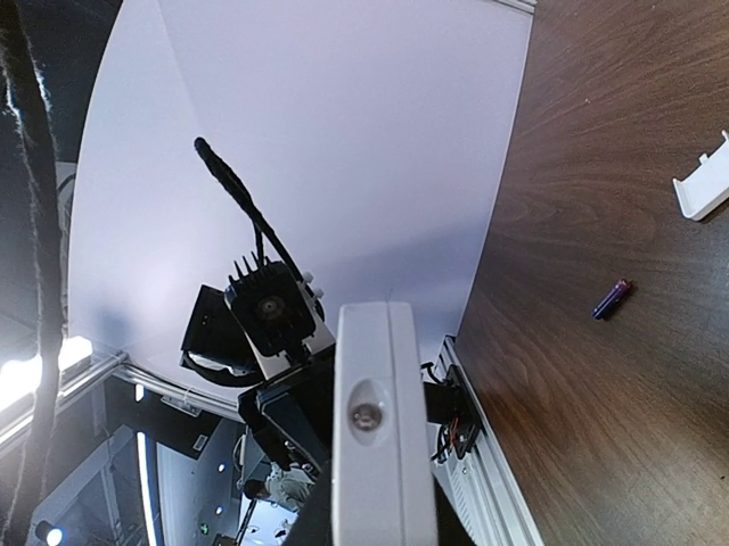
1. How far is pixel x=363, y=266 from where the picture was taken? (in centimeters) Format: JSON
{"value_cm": 73.7}
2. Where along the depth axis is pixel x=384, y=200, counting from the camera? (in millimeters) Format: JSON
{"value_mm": 714}
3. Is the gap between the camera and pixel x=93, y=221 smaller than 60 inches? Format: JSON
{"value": true}
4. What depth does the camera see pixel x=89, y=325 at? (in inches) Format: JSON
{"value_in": 31.4}
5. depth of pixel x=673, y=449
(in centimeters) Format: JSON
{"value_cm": 16.3}
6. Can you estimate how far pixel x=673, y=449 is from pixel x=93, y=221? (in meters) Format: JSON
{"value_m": 1.047}
